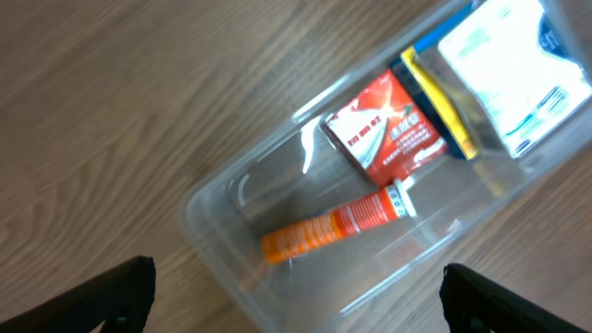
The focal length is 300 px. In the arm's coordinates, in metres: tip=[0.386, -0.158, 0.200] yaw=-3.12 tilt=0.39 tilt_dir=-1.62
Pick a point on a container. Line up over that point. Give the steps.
Container: pixel (292, 177)
Going straight down, the gripper lands at: (290, 187)
Gap right in the picture: about 0.002 m
Gap up in the picture: about 0.011 m
Picture right, in the arm's axes = (cos(yaw), sin(yaw)) = (cos(-3.12), sin(-3.12)) = (-1.000, -0.022)
Picture up, in the arm's axes = (-sin(yaw), cos(yaw)) = (0.022, -1.000)
Move = gap right * picture right + gap up * picture up = 0.002 * (-1.000, -0.022) + 0.011 * (0.022, -1.000) = (-0.002, -0.011) m
Target = tip + move = (0.386, -0.158) + (-0.002, -0.011) = (0.384, -0.169) m
Distance to move = sqrt((-0.002)^2 + (-0.011)^2) = 0.011 m
Lined up before the move (within 0.02 m)? 0.011 < 0.02, so yes
